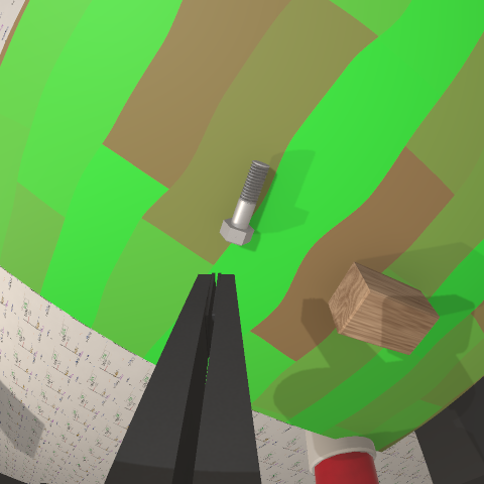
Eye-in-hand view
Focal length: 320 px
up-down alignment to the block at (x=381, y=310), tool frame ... 5.5 cm down
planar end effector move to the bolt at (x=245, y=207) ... 1.1 cm to the right and 0.6 cm up
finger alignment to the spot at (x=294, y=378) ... 6.0 cm to the right and 16.6 cm down
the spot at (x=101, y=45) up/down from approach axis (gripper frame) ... 11.8 cm up
